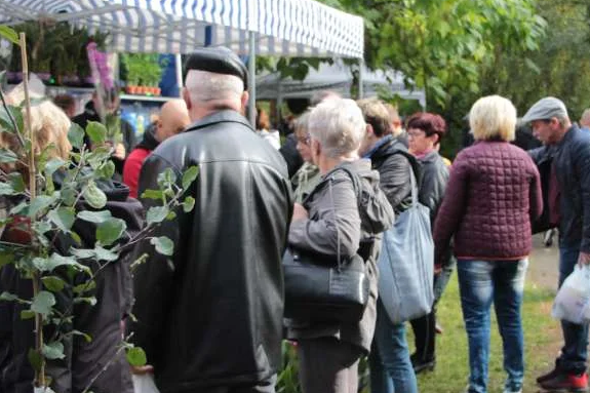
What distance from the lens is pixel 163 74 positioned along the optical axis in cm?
1229

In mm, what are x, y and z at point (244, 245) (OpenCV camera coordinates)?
(-161, 159, 3547)

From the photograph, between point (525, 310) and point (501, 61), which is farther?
point (501, 61)

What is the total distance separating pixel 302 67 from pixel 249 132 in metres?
8.85

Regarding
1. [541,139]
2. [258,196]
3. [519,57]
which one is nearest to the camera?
[258,196]

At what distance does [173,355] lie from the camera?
3501 mm

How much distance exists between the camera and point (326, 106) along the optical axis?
14.4 feet

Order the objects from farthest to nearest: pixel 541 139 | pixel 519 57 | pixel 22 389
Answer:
pixel 519 57 > pixel 541 139 > pixel 22 389

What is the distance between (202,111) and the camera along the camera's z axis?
146 inches

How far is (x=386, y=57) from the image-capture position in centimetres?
1230

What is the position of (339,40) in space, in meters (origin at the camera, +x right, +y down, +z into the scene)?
(0.36, -1.27, 8.98)

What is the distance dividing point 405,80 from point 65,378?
10.5 meters

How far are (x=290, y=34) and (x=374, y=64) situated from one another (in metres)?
4.66

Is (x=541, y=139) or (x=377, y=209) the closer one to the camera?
(x=377, y=209)

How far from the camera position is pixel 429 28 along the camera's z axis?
1160 cm

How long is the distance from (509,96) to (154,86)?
15.1m

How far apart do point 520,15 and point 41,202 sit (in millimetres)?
10661

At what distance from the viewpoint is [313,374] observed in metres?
4.31

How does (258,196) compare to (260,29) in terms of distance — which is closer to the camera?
(258,196)

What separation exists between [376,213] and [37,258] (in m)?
2.30

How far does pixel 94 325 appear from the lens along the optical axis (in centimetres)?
316

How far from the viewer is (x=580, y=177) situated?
6852 millimetres

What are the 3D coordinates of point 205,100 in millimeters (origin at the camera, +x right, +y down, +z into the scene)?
(-296, -320, 3691)
